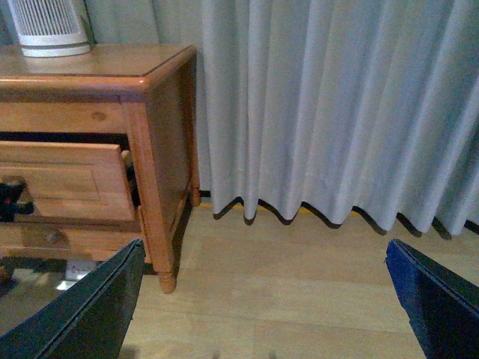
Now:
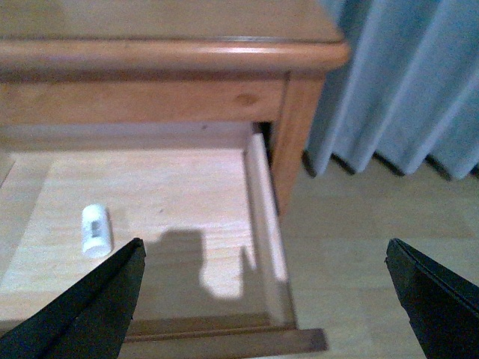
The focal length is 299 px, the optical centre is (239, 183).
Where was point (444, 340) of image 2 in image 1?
on the gripper
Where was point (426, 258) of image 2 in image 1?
on the gripper
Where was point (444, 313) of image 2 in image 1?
on the gripper
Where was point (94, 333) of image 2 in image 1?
on the gripper
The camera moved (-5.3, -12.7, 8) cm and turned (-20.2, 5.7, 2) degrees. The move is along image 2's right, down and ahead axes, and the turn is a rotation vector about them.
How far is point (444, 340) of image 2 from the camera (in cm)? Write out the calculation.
In image 1: it moves with the camera, so can't triangulate
Estimated depth ≈ 7.7 cm
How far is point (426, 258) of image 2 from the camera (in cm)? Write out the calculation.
In image 1: it moves with the camera, so can't triangulate
Estimated depth ≈ 8.8 cm
